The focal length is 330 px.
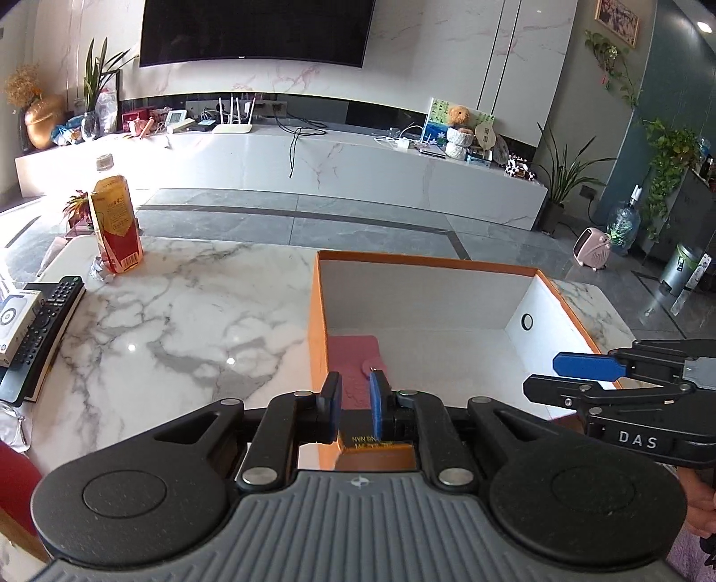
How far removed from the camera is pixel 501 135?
174.4 cm

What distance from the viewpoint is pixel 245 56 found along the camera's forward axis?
126.5cm

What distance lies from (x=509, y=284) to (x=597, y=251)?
5.697 feet

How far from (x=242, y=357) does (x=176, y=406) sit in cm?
9.8

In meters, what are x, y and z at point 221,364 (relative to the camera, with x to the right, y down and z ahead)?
(-0.154, 0.073, 0.349)

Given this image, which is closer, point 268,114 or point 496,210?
point 268,114

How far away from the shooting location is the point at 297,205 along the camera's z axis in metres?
1.575

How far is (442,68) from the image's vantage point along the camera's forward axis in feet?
4.786

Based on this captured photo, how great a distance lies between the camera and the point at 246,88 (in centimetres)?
146.9

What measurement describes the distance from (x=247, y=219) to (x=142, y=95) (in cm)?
113.6

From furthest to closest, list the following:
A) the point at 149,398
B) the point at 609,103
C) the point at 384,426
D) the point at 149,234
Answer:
the point at 609,103 > the point at 149,234 > the point at 149,398 > the point at 384,426

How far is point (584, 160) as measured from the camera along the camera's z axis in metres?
1.752

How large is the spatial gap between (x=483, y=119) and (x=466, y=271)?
170.6 centimetres

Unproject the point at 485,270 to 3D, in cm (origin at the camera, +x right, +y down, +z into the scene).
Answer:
(16.0, -3.7, 39.8)

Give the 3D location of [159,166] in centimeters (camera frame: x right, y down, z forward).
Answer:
(-106.5, -71.2, 144.8)

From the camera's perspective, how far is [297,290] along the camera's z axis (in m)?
0.468

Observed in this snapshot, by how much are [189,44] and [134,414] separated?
1.784 meters

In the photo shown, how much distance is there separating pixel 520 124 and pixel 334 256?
1.964 meters

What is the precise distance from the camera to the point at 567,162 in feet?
5.796

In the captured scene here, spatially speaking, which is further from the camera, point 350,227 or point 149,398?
point 350,227

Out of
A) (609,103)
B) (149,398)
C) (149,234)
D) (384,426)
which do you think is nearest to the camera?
(384,426)

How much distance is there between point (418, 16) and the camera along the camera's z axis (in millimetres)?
1251

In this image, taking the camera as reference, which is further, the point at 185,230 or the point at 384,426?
the point at 185,230
